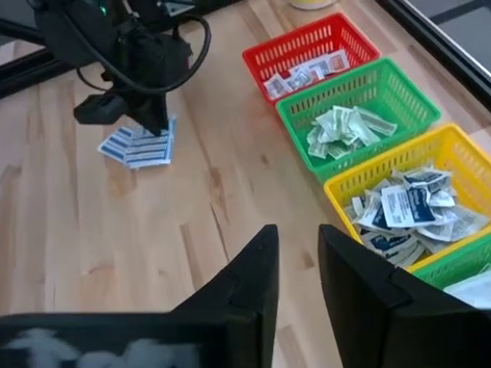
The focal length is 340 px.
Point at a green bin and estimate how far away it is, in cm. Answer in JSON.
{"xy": [375, 87], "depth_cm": 43.4}
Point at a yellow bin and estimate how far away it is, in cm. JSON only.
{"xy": [444, 149], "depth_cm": 35.8}
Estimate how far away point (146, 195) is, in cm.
44.6
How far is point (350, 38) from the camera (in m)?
0.46
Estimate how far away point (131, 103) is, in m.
0.41
